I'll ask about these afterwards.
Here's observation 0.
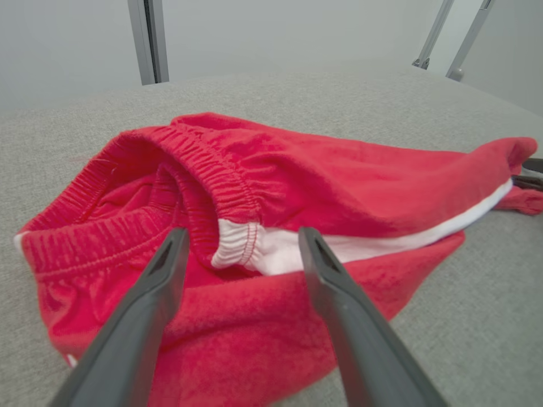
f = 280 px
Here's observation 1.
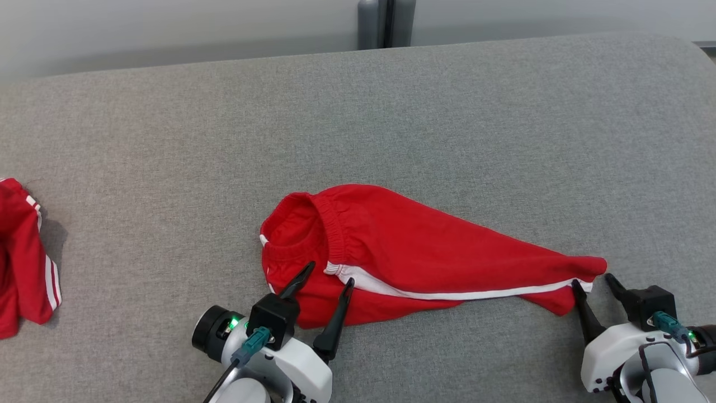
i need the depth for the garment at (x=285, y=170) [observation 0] 5.2 inches.
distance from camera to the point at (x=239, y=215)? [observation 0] 4.6 inches.
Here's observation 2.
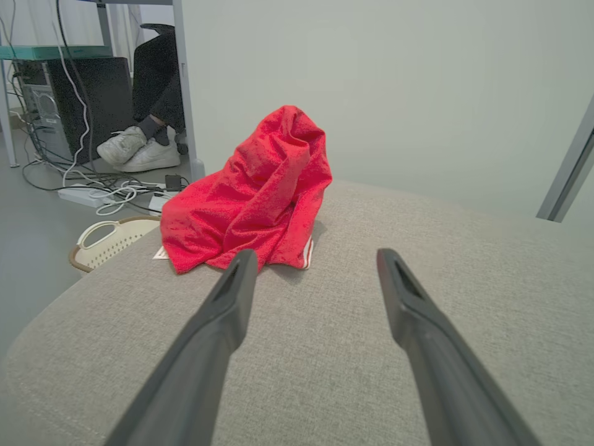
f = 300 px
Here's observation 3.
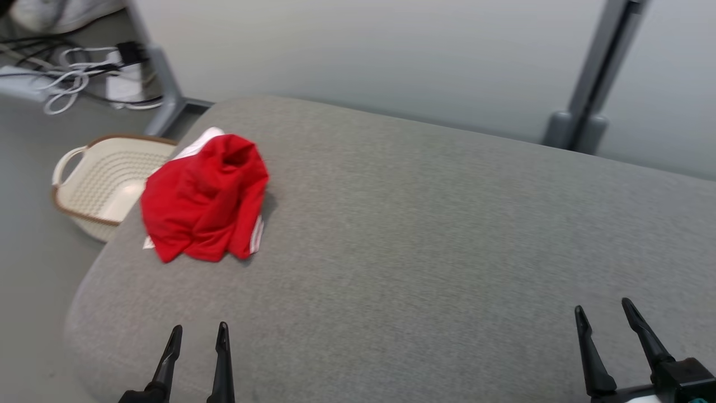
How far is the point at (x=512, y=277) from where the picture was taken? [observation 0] 6.8 inches.
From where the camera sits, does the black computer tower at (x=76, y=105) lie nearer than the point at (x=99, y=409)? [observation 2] Nope.
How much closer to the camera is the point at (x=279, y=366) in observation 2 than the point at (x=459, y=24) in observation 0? 23.7 inches.
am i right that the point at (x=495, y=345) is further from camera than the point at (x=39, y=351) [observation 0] Yep.
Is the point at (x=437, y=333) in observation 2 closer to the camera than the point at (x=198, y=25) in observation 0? Yep.
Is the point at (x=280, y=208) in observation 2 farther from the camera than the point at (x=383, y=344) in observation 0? Yep.
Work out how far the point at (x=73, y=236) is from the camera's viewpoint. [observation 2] 37.2 inches.
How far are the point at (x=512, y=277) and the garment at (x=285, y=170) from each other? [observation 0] 6.2 inches.
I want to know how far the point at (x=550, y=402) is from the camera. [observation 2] 7.4 inches.
